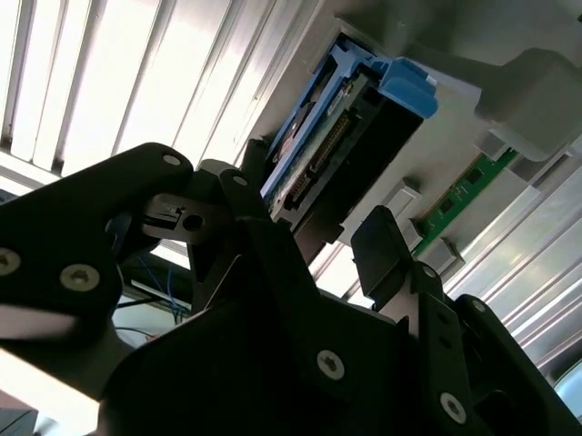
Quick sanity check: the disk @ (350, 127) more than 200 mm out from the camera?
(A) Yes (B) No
(B)
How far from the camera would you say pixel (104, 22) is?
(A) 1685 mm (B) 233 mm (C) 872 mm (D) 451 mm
(B)
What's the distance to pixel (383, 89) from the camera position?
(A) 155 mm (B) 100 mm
(B)
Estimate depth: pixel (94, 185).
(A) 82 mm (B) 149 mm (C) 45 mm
(A)
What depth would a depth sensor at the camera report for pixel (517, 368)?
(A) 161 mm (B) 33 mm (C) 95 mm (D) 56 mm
(C)
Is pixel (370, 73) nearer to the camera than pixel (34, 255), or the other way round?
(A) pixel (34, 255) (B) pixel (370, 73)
(A)
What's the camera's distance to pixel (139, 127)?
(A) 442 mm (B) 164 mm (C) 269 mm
(C)
